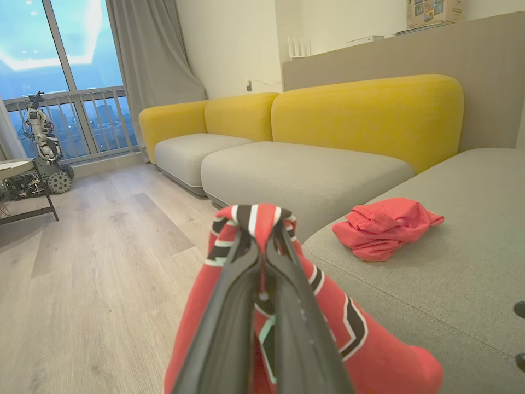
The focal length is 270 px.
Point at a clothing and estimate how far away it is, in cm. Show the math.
Pixel: (386, 223)
Edge pixels: (349, 247), (418, 202)
Apparent size = sqrt((418 - 349)**2 + (247 - 202)**2) = 82 px
Real size ~ 15.4 cm
Depth = focal length * real size / apparent size = 270 * 15.4 / 82 = 50.7 cm
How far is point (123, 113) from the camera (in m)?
3.449
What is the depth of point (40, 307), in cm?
102.3
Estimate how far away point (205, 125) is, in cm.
293.4
